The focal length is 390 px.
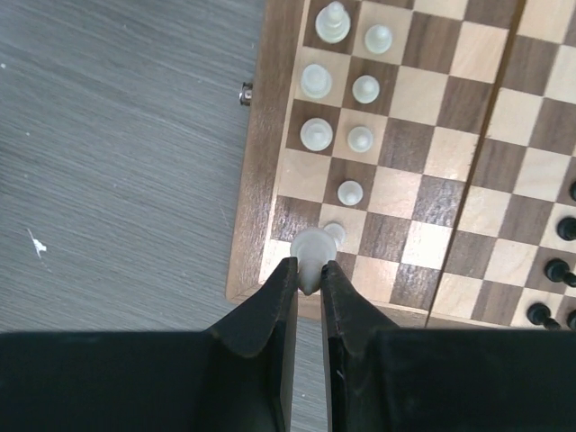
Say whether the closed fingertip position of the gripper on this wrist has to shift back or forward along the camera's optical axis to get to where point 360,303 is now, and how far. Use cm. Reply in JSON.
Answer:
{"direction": "back", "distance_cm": 5.4}

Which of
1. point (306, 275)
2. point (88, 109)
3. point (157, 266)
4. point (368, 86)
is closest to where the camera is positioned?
point (306, 275)

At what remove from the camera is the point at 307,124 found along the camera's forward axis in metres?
0.24

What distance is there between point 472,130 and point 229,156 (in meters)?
0.16

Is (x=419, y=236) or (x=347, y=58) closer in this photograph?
(x=347, y=58)

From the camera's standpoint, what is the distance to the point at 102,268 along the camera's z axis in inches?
12.07

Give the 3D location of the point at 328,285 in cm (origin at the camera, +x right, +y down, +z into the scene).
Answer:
(1.2, 2.0, 11.1)

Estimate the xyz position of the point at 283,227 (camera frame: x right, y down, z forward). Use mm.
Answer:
(-3, 8, 261)

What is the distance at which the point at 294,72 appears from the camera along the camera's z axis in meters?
0.24

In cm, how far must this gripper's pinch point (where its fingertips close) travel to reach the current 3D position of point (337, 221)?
11.1

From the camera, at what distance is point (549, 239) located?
0.25 meters

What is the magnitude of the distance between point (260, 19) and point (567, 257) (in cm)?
25.9

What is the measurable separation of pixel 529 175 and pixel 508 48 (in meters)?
0.08

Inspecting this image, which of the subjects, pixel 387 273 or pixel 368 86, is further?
pixel 387 273

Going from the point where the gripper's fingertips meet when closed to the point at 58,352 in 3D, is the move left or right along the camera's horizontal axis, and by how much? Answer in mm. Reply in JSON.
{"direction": "left", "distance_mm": 27}

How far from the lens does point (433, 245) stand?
25.4cm

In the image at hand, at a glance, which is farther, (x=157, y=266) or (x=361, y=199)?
(x=157, y=266)

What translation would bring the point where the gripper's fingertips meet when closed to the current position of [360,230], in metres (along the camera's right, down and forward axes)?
(0.041, -0.010, 0.107)

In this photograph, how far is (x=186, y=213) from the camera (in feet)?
0.95

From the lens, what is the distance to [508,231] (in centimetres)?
24.8

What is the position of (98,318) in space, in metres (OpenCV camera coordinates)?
(-0.149, 0.081, 0.317)

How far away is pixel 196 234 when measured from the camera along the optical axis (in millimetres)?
294

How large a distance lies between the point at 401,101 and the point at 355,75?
3.2cm

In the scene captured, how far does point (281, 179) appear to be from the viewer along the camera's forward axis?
253 mm

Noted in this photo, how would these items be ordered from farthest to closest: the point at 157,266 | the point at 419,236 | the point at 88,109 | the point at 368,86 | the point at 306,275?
1. the point at 157,266
2. the point at 88,109
3. the point at 419,236
4. the point at 368,86
5. the point at 306,275

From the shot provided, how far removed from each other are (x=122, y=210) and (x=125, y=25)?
125 mm

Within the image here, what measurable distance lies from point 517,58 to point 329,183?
0.14 meters
